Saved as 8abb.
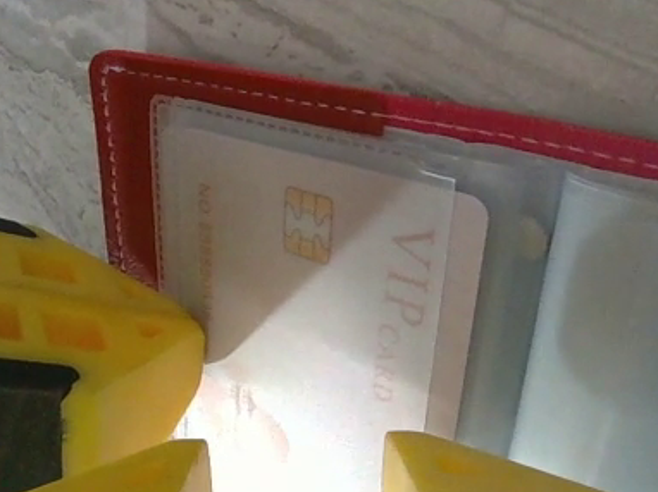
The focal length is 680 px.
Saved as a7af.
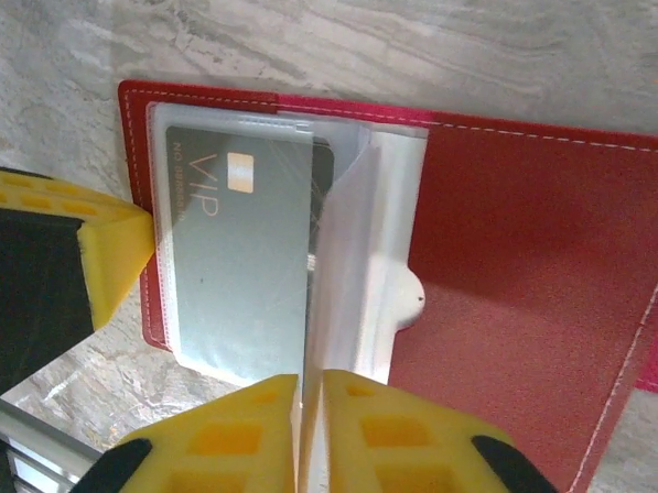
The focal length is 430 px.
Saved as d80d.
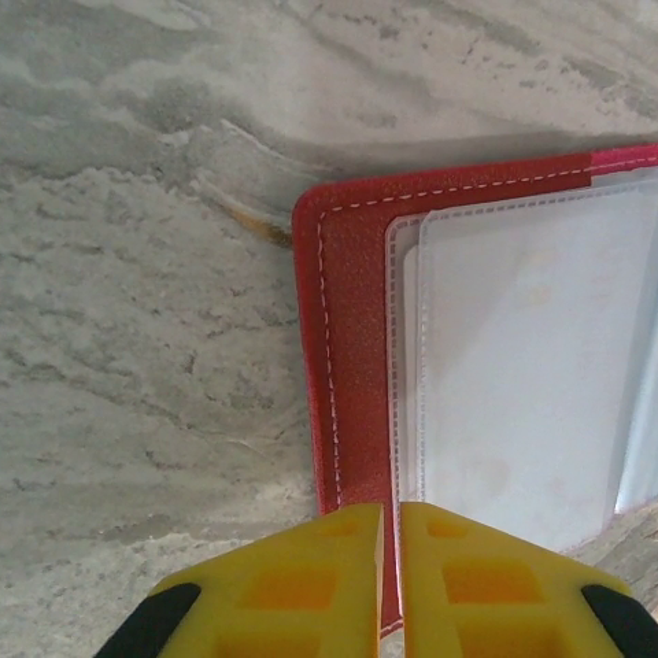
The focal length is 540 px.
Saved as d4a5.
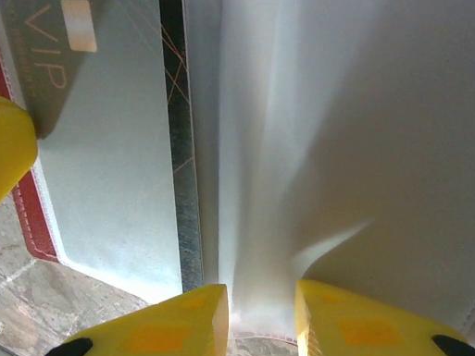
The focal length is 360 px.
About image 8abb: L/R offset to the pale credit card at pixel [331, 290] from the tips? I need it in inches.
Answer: right 0.2 inches
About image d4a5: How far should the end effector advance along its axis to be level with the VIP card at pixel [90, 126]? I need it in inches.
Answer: approx. 0.8 inches
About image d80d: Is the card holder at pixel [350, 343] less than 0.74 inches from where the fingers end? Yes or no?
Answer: no
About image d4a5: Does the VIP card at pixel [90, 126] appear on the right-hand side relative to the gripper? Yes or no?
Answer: no
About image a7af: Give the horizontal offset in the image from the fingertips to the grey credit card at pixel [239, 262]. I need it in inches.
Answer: left 0.9 inches
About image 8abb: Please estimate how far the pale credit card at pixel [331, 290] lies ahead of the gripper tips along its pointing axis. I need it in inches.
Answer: approx. 0.9 inches
